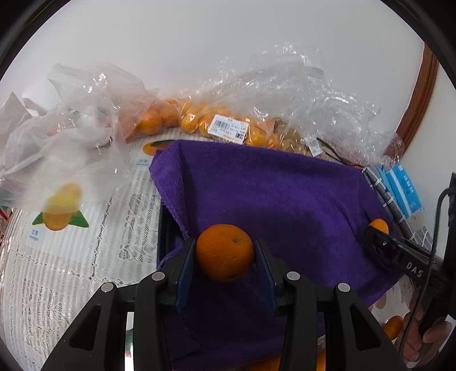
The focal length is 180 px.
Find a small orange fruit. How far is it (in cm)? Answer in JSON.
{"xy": [225, 254], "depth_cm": 10.2}
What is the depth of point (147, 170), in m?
0.20
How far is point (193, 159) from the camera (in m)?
0.19
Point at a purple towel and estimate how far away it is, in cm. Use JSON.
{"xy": [311, 207], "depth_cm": 21.0}
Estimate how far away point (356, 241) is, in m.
0.19
